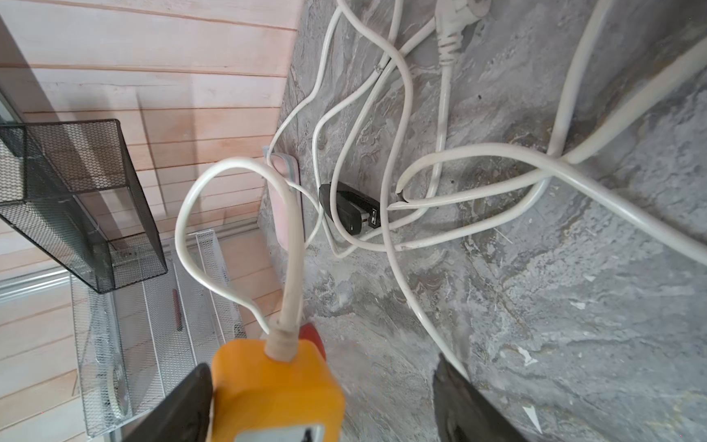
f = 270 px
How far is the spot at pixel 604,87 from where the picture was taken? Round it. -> 6 inches.
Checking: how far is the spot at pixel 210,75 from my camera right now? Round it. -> 16 inches.
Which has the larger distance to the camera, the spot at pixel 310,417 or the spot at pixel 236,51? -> The spot at pixel 236,51.
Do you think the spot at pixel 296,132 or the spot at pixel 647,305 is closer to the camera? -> The spot at pixel 647,305.
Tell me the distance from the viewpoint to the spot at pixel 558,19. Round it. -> 7 inches.
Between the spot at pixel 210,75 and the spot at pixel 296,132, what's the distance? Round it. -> 6 inches.
